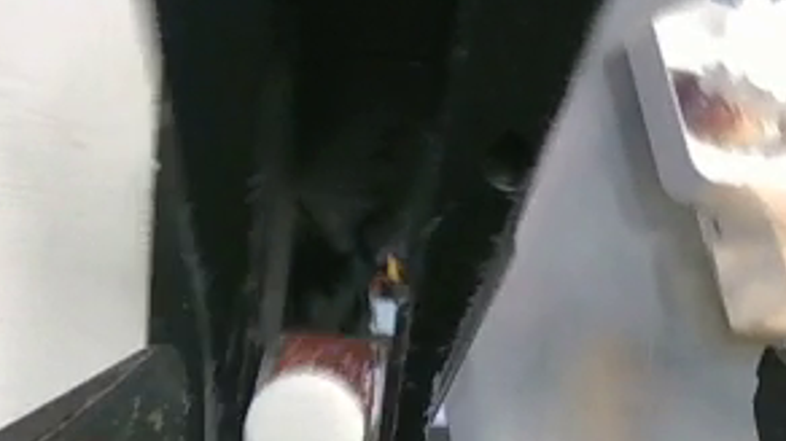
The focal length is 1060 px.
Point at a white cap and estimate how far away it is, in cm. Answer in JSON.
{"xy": [302, 418], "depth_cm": 14.7}
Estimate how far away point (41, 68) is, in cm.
57.3
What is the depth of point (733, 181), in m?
0.759
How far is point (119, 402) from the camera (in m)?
0.123
